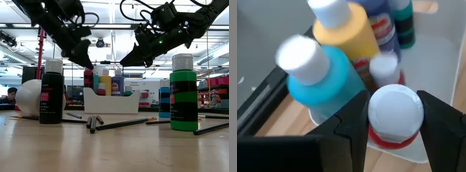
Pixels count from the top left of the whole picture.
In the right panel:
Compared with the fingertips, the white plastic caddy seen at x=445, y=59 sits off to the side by 90 mm to the right.
